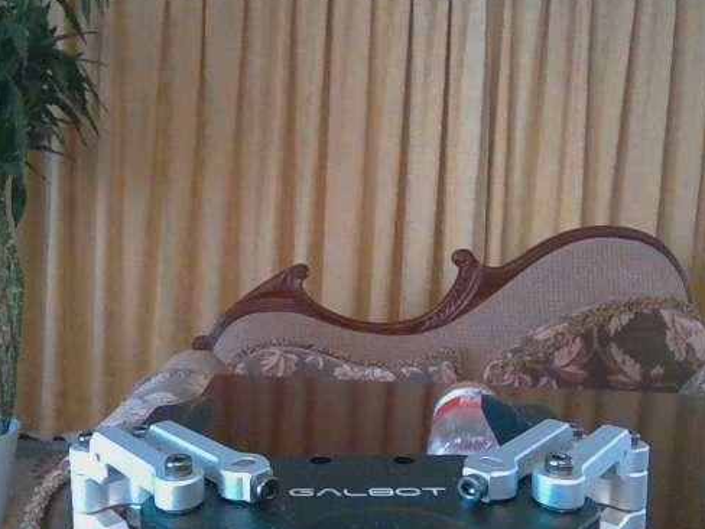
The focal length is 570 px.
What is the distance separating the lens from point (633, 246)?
1992 millimetres

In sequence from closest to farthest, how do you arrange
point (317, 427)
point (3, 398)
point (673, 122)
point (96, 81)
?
point (317, 427)
point (3, 398)
point (96, 81)
point (673, 122)

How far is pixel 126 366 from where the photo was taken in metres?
2.40

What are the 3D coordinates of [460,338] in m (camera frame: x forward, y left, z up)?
(1.916, -0.357, -0.249)

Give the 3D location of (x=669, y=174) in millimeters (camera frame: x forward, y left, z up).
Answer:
(2592, -1400, 399)

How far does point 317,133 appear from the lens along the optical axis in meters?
2.42

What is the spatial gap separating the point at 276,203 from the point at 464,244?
0.82 metres

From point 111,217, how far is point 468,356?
1559mm

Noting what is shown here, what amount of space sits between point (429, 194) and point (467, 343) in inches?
30.64

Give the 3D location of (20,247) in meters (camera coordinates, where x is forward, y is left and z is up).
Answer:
(2.283, 1.378, 0.070)

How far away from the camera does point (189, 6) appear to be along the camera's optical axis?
2.35 metres

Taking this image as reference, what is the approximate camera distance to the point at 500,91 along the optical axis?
8.158ft

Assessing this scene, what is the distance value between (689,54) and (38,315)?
9.961 ft

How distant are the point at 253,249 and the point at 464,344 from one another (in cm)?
101.1

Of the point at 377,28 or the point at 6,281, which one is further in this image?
the point at 377,28

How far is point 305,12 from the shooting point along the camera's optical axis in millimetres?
2395

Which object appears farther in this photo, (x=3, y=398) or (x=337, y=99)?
(x=337, y=99)

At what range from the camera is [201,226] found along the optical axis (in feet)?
7.90

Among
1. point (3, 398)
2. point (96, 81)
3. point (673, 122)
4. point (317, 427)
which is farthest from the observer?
point (673, 122)

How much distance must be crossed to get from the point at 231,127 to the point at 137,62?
471 mm

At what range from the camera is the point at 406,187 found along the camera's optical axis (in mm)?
2455

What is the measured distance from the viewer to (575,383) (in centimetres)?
167.9
